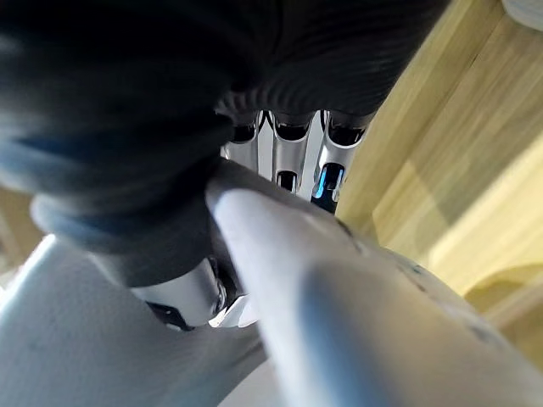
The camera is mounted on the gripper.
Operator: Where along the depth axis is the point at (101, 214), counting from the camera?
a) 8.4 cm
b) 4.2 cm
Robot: b) 4.2 cm
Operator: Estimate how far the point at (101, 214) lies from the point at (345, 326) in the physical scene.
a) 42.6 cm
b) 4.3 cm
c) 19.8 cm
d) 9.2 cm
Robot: b) 4.3 cm
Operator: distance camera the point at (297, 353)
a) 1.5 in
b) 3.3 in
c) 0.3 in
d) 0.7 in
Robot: a) 1.5 in
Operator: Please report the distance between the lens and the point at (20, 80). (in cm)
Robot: 2.8 cm
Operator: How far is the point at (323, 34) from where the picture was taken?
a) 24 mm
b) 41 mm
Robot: b) 41 mm
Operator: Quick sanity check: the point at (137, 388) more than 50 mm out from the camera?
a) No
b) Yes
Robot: b) Yes
